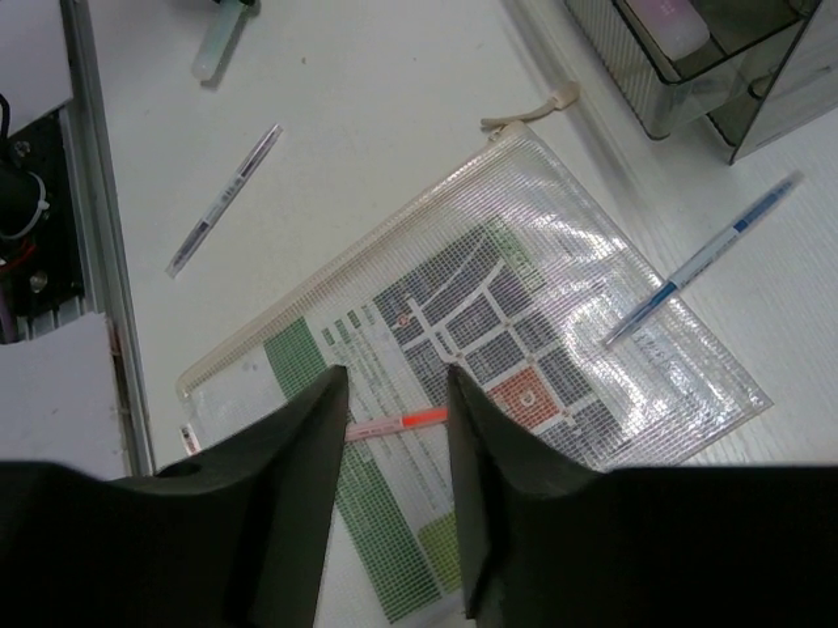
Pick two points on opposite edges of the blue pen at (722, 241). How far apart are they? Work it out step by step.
True size ≈ 15.3 cm
Edge pixels: (605, 345), (800, 173)
Size in the image = √((800 − 605)² + (345 − 173)²) = 260 px
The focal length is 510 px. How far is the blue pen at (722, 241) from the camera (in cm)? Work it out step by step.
Distance = focal length × true size / size in the image = 510 × 15.3 / 260 = 30.0 cm
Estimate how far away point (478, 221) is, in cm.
35.1
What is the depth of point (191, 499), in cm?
5.0
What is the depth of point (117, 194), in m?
0.467
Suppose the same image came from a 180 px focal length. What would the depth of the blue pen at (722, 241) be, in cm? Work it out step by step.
Distance = focal length × true size / size in the image = 180 × 15.3 / 260 = 10.6 cm
